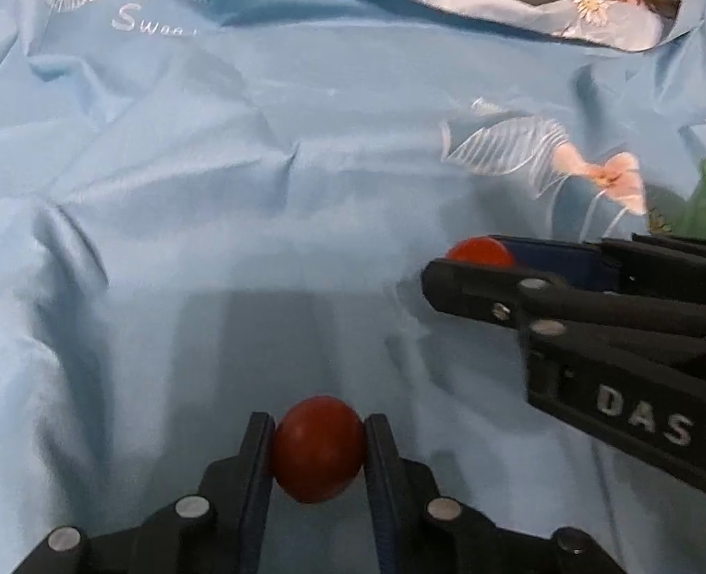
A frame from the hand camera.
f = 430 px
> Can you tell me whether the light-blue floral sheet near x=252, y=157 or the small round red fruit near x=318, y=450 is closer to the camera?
The small round red fruit
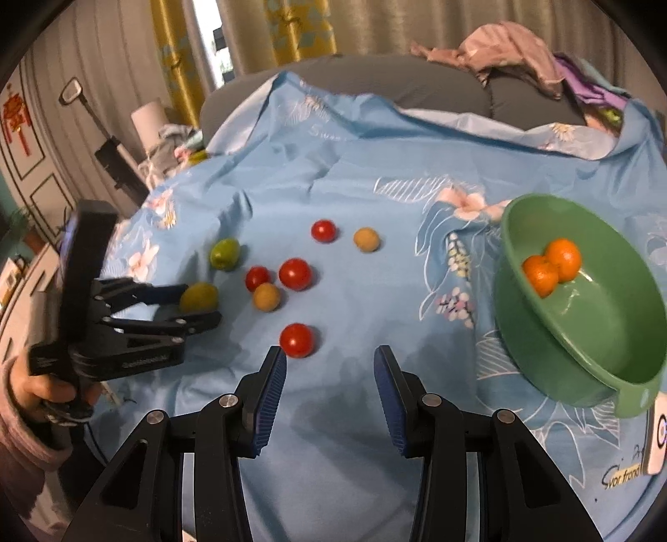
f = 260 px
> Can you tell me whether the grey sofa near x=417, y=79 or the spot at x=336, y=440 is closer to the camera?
The spot at x=336, y=440
